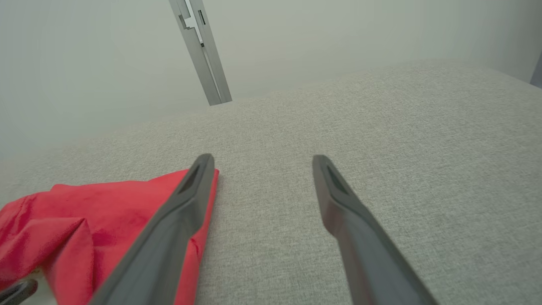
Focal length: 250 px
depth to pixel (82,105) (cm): 71.6
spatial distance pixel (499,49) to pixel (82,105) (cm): 126.5
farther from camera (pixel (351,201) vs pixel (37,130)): pixel (37,130)
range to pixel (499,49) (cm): 72.4
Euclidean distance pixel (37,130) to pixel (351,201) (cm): 105.4
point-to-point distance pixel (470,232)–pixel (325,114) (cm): 19.6
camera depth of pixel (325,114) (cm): 33.2
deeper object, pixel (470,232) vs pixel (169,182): pixel (169,182)
